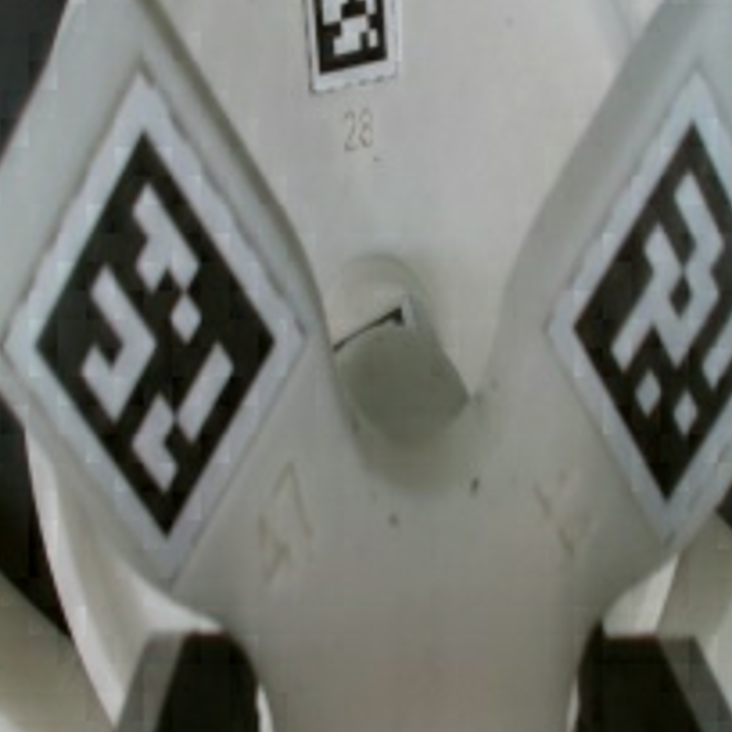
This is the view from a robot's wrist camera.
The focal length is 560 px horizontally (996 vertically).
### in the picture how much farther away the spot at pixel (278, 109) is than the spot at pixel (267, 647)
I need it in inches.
3.7

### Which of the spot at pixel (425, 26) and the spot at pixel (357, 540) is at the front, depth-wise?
spot at pixel (357, 540)

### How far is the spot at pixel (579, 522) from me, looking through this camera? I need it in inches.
2.7

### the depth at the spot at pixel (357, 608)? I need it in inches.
2.8

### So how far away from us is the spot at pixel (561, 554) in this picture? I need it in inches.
2.7

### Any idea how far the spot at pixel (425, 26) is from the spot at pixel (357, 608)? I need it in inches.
4.7

